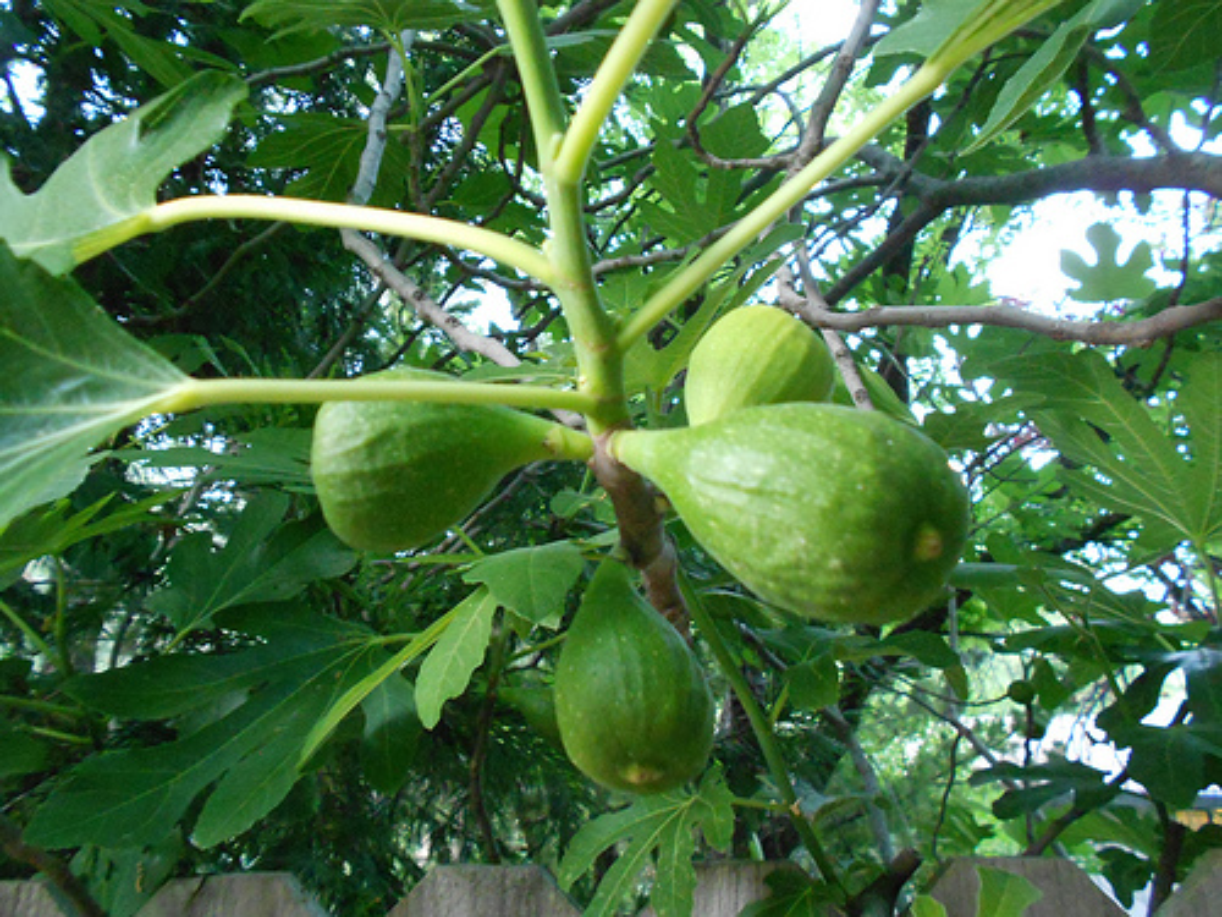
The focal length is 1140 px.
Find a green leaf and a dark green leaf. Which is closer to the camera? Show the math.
Green leaf: at (213, 747), depth ≈ 33.2 cm
Dark green leaf: at (248, 563), depth ≈ 37.0 cm
Compare the depths: 33.2 < 37.0
Closer to the camera: green leaf
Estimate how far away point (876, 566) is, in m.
0.186
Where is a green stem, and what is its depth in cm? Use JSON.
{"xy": [318, 218], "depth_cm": 22.0}
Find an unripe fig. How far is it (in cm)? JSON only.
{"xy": [815, 504], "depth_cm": 18.5}
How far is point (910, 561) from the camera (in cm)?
18.9
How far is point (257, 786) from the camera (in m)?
0.310
